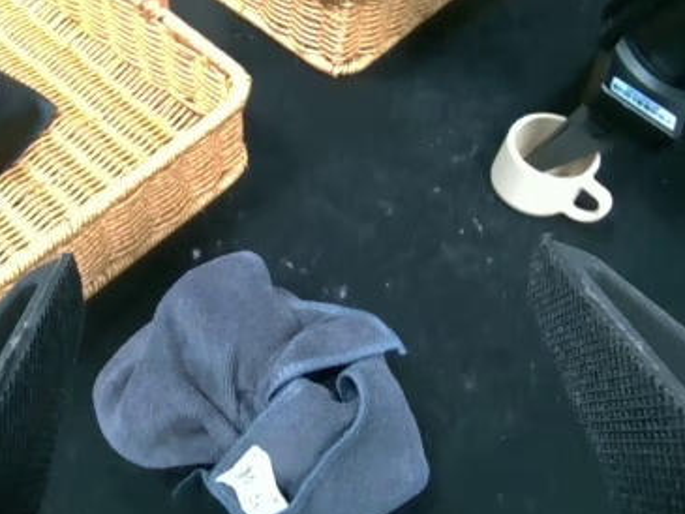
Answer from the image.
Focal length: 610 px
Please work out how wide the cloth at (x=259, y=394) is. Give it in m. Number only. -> 0.149
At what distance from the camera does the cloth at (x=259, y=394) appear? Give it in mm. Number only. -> 267
